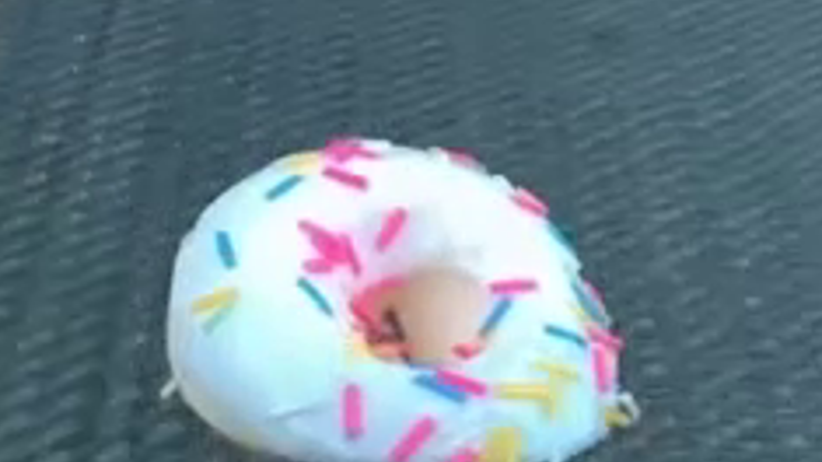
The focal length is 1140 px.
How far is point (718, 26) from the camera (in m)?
0.279
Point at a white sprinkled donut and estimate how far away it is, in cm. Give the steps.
Pixel: (372, 218)
Endpoints: (172, 282), (619, 346)
Apparent span = √((619 - 172)² + (346 - 282)²) = 452 px
Physical span ≈ 4.2 cm
Depth = focal length × physical span / apparent span = 1140 × 4.2 / 452 = 10.6 cm
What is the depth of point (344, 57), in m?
0.237
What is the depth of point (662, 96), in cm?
25.1
